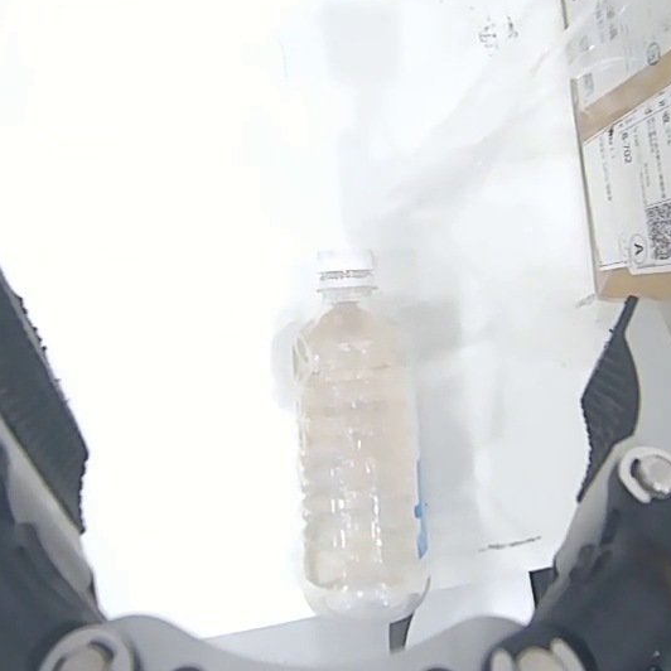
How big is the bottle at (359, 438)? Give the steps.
True span ≈ 17.2 cm
Endpoints: (351, 249), (368, 619)
Span in the image = √((368 - 351)² + (619 - 249)²) = 370 px
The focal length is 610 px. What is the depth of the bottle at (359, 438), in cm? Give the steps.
Distance = focal length × true span / span in the image = 610 × 17.2 / 370 = 28.4 cm
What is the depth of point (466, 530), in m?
0.35
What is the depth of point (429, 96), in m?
0.35
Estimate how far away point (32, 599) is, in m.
0.07
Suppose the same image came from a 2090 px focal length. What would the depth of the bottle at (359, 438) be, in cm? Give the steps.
Distance = focal length × true span / span in the image = 2090 × 17.2 / 370 = 97.2 cm
